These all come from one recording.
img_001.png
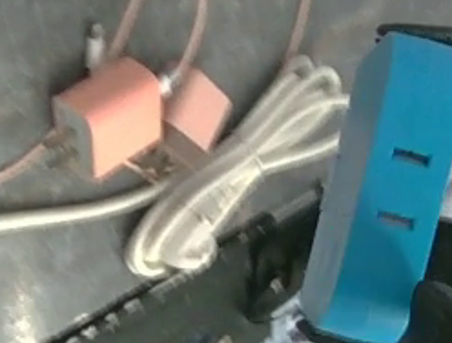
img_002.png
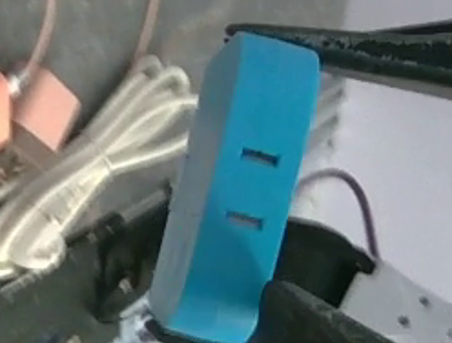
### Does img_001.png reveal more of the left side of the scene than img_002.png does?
yes

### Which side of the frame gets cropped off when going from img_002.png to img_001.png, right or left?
right

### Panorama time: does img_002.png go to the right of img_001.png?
yes

